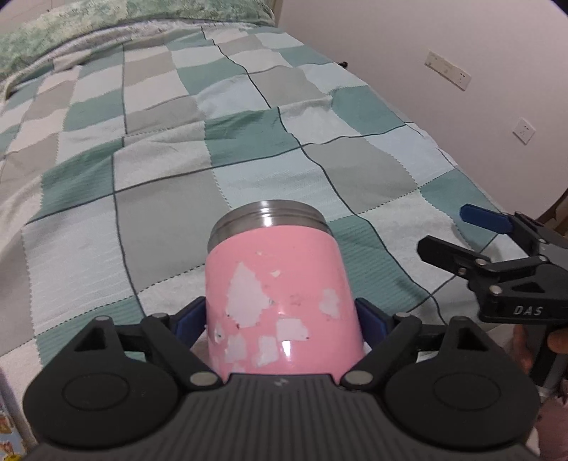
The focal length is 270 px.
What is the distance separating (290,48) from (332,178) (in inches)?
15.35

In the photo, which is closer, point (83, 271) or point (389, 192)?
point (83, 271)

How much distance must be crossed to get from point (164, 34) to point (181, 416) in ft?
2.274

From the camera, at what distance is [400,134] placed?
332 millimetres

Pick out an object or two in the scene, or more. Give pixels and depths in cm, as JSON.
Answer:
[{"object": "bed", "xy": [160, 160], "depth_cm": 23.3}, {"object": "pink cup", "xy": [280, 305], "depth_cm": 10.5}]

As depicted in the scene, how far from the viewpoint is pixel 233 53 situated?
0.412 meters

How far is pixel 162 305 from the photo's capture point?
165mm

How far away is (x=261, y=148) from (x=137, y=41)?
492 mm

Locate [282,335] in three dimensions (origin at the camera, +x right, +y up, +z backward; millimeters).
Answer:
(-1, -39, -99)

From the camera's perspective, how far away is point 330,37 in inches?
54.33

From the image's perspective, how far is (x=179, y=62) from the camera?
382mm

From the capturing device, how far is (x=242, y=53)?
0.412 meters

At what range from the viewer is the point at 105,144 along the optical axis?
0.224 meters

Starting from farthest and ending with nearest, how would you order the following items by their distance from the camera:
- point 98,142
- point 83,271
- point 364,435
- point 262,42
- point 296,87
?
point 262,42, point 296,87, point 98,142, point 83,271, point 364,435

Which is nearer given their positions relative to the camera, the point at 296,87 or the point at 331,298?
the point at 331,298

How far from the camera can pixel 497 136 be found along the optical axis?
86.3 centimetres

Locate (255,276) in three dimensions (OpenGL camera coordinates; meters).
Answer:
(-0.012, -0.017, -0.112)

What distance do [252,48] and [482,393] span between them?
0.574 metres
